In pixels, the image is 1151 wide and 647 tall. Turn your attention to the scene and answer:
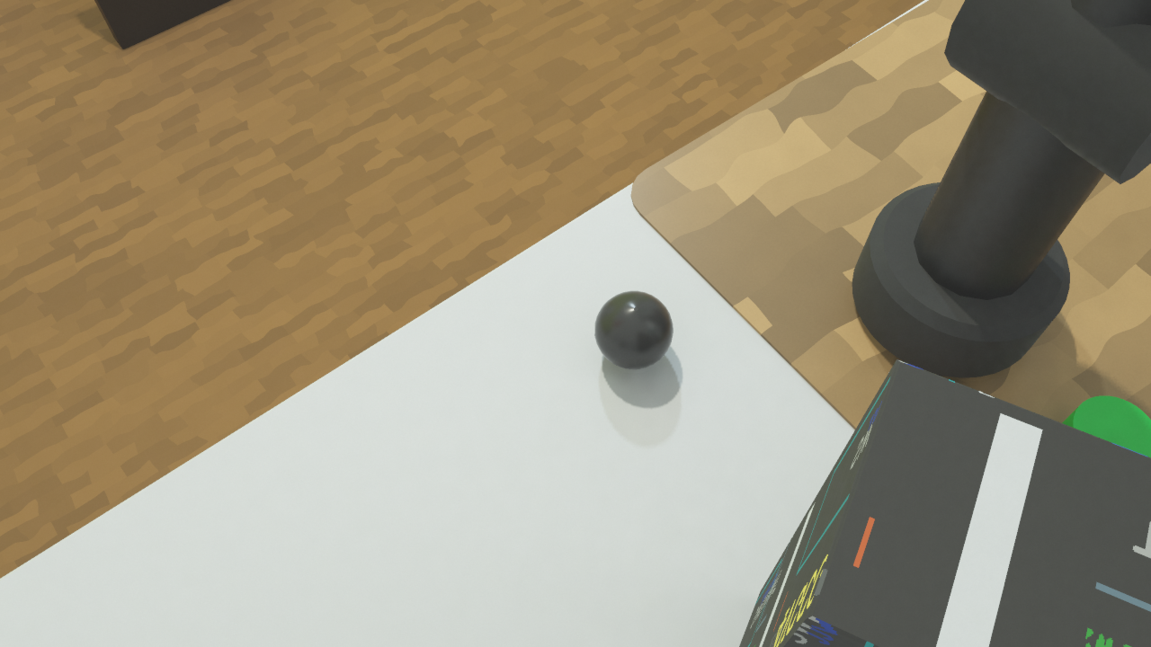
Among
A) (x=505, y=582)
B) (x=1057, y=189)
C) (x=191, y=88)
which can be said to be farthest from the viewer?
(x=191, y=88)

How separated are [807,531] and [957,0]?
0.357 metres

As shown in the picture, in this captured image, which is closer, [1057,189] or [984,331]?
[1057,189]

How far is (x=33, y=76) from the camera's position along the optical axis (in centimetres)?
147.8

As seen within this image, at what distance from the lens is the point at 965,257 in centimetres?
33.1

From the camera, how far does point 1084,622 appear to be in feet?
0.524

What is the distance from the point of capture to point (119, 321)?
124.5cm

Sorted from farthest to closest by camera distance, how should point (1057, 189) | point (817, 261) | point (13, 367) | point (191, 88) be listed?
point (191, 88) > point (13, 367) > point (817, 261) > point (1057, 189)

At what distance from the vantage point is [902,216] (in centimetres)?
36.5

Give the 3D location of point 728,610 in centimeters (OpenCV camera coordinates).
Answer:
(5.2, 9.7, 32.2)

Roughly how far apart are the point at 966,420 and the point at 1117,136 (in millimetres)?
119

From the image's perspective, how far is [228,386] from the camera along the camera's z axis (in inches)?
47.04

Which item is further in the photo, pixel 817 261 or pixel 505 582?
pixel 817 261

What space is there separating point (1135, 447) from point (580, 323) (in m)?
0.203

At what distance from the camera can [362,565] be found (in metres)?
0.330

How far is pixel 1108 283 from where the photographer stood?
391 mm

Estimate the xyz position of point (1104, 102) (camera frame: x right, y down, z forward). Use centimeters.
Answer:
(13.8, -5.8, 24.9)

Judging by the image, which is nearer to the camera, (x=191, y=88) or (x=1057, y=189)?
(x=1057, y=189)

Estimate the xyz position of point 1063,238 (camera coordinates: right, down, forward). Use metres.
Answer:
(0.206, -0.036, 0.403)

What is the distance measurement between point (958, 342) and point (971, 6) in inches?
4.97

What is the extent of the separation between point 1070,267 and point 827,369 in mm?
118

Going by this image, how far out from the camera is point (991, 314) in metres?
0.341

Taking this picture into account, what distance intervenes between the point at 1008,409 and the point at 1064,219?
0.157 metres
